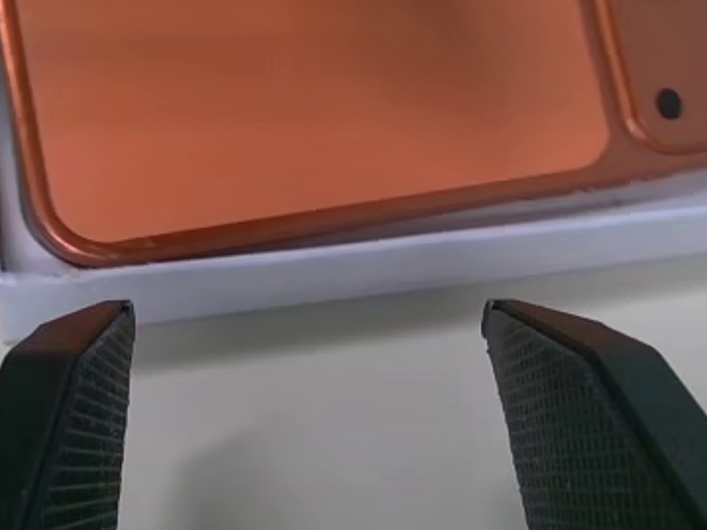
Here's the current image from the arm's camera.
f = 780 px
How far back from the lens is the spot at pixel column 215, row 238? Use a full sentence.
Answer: The spot at pixel column 215, row 238 appears at a camera distance of 0.129 meters.
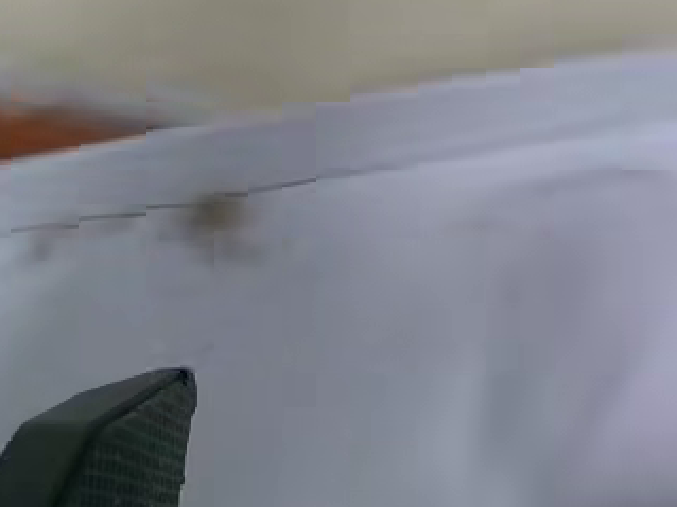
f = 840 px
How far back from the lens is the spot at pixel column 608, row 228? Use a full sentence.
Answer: The spot at pixel column 608, row 228 appears at a camera distance of 0.183 meters.
